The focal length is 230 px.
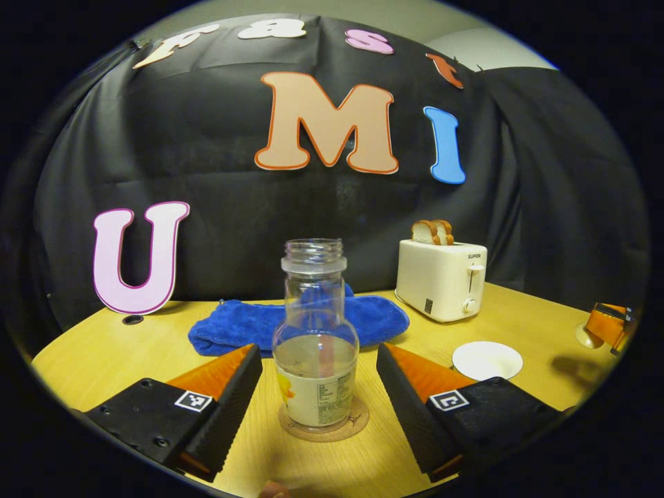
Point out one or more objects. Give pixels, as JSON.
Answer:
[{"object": "round cork coaster", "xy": [325, 436]}]

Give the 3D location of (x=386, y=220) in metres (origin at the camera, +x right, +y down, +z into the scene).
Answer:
(0.161, -0.093, 0.630)

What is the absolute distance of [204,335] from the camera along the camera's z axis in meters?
0.292

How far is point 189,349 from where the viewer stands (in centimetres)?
29.2

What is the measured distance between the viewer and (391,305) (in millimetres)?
399

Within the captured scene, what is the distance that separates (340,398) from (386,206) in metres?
0.573

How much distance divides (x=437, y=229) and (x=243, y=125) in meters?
0.562

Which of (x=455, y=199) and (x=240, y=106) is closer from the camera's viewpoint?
(x=240, y=106)

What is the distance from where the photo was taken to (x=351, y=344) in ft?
0.464

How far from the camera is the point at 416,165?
612mm

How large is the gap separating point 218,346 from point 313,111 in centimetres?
61.7

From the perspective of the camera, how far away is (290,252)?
0.444ft

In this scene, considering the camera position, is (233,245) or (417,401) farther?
(233,245)

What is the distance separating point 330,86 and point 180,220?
0.591 meters

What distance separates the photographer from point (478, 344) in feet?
0.706

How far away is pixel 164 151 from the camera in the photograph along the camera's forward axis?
413 mm

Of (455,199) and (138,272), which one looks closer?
(138,272)

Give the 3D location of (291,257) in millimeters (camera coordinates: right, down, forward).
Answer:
(-25, 6, 134)
